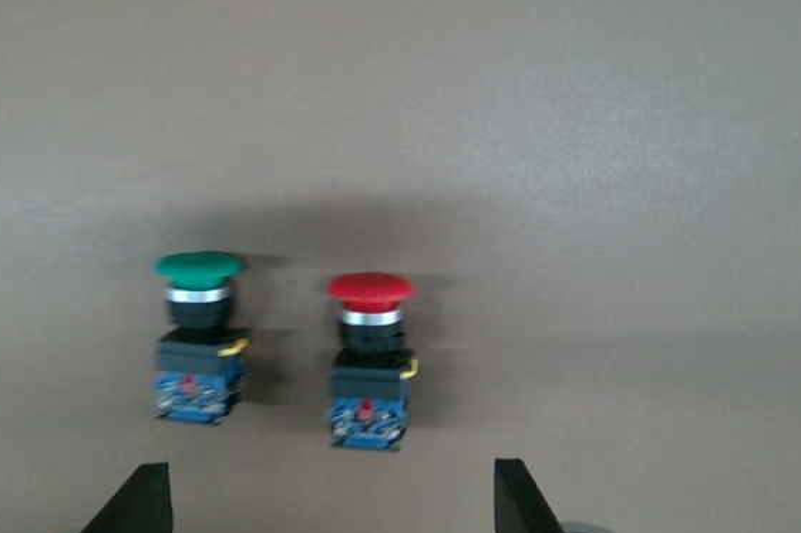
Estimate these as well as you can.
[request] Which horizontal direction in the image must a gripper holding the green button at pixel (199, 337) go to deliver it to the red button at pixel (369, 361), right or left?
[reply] right
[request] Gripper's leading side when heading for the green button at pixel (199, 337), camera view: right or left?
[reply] left
